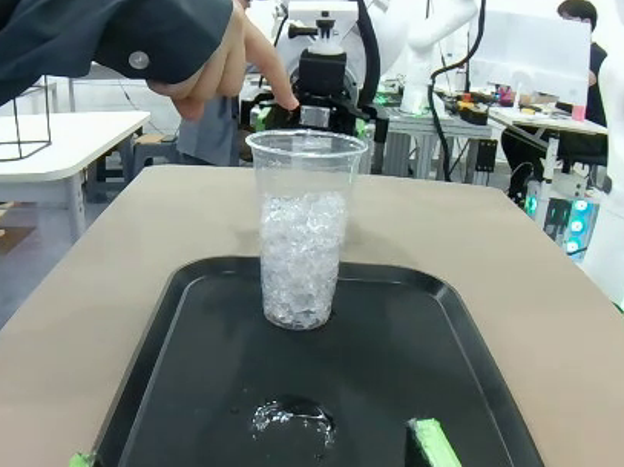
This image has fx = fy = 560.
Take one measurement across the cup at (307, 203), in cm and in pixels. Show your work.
Real span ≈ 16.2 cm
Opposite edges: (307, 130), (307, 329)
Span in the image = 329 - 130 = 199 px
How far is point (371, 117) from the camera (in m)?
0.52
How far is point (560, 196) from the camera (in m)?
2.44
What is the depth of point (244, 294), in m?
0.50
